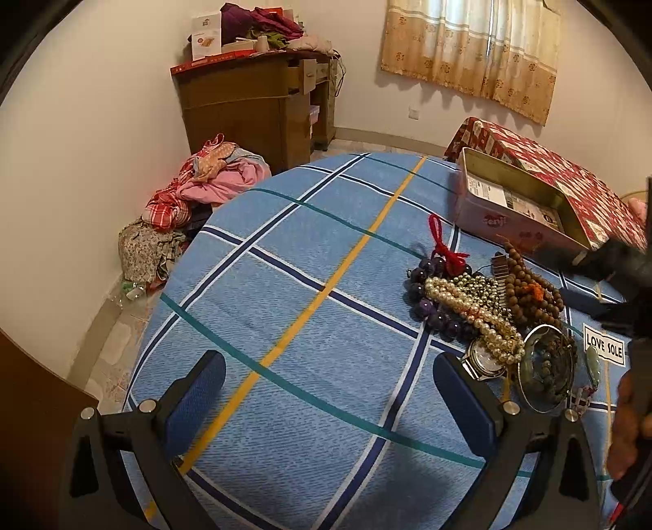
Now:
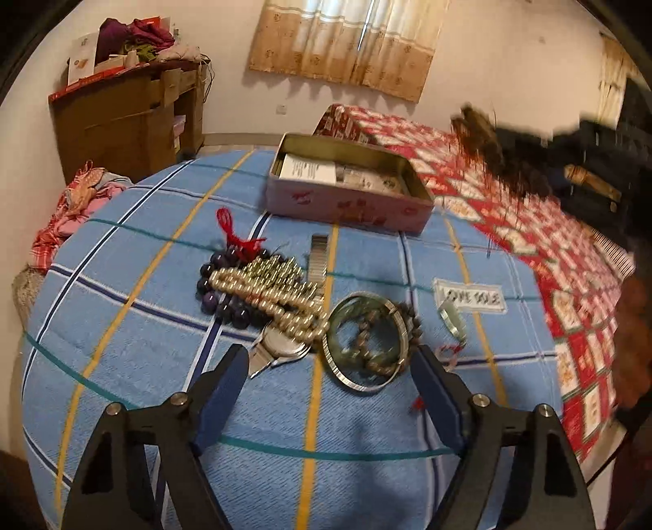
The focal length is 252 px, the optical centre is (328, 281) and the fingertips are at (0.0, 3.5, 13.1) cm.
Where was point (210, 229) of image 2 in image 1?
[408, 231]
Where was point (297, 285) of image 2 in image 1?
[500, 308]
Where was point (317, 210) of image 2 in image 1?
[500, 234]
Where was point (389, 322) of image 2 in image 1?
[564, 357]
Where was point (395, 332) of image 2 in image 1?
[567, 366]
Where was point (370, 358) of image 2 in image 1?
[549, 385]
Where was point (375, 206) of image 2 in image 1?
[549, 242]
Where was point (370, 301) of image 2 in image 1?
[554, 335]
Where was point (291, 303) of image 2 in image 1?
[497, 325]
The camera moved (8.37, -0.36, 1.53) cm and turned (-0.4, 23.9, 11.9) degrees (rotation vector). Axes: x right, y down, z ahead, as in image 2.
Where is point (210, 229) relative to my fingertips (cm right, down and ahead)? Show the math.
In image 1: (408, 231)
Lens distortion: too large to triangulate
Depth ≈ 23.0 cm
Right of the camera ≈ -11.9 cm
Down from the camera ≈ -5.2 cm
From the fingertips = (right, down, depth) − fingertips = (-11.9, -5.2, 23.0) − (0.0, 3.5, 13.1) = (-11.9, -8.7, 9.9) cm
Between the fingers? no
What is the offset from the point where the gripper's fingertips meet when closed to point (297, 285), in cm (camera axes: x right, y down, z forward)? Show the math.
In image 1: (500, 308)
Lens distortion: too large to triangulate
Depth ≈ 19.2 cm
Right of the camera = (x − centre x) × depth ÷ focal length = (297 − 328) × 19.2 ÷ 252 = -2.4 cm
Down from the camera = (y − centre y) × depth ÷ focal length = (285 − 281) × 19.2 ÷ 252 = 0.3 cm
From the fingertips = (right, down, depth) − fingertips = (-2.4, 0.3, 19.2) − (0.0, 3.5, 13.1) = (-2.4, -3.2, 6.1) cm
Between the fingers? no
